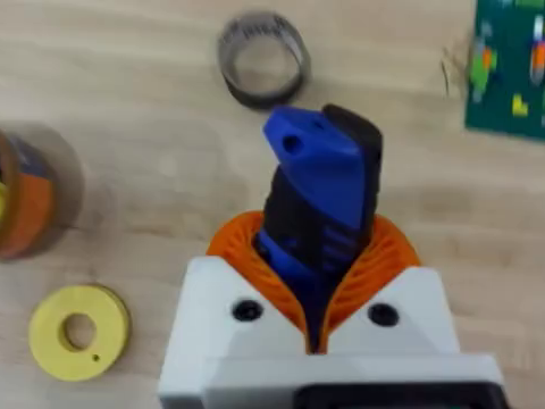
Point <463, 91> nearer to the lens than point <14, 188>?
nope
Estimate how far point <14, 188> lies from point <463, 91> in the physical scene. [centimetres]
Around 44.0 cm.
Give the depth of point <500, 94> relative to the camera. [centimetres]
Point <500, 94> sits about 43.5 cm away.
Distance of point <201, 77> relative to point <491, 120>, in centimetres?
Estimated: 31.5 cm.
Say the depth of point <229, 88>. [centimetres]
42.4 cm from the camera.
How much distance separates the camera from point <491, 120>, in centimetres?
The depth is 43.4 cm.
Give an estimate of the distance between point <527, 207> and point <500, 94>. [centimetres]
Best guess: 12.6 cm.
